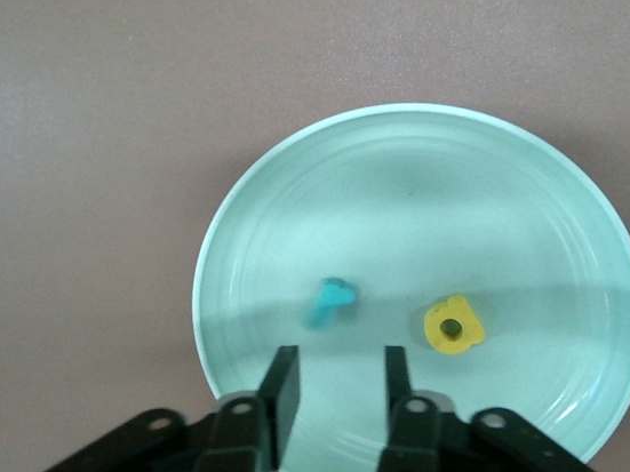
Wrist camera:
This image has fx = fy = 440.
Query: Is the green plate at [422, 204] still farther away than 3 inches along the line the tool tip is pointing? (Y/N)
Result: N
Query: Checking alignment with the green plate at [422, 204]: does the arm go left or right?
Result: right
